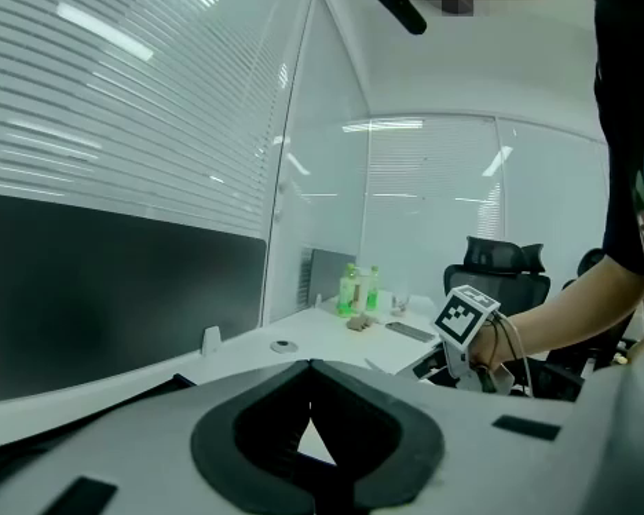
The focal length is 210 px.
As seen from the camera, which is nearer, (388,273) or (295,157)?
(295,157)

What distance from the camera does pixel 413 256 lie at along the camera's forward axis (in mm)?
1644

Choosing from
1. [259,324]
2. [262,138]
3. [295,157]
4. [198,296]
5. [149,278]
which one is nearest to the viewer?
[149,278]

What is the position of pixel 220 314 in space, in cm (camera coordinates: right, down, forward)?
(-21.4, 12.2, 40.2)

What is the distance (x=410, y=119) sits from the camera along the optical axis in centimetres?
166.1

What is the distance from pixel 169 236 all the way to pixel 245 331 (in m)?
0.305

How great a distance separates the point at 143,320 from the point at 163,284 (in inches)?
2.54

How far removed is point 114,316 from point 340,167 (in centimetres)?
115.2

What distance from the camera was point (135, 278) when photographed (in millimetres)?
232

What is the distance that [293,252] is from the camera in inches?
29.06

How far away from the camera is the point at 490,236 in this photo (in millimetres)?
1426

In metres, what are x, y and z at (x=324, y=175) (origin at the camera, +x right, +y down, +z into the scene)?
(0.012, -0.375, 0.914)

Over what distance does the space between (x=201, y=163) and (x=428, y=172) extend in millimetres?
1780

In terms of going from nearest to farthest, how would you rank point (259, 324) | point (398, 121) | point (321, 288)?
point (259, 324)
point (321, 288)
point (398, 121)

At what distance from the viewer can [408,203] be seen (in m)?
1.671

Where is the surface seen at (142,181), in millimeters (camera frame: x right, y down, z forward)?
(-288, -126, 256)

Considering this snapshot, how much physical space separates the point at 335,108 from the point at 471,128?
1.400m

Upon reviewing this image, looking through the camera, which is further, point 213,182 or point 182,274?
point 213,182

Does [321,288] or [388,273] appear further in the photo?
[388,273]

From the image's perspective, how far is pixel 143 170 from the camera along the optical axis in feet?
0.836

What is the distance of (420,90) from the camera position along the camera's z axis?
156.0 cm

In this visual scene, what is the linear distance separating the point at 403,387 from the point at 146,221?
0.350 metres

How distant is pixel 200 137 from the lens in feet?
1.121
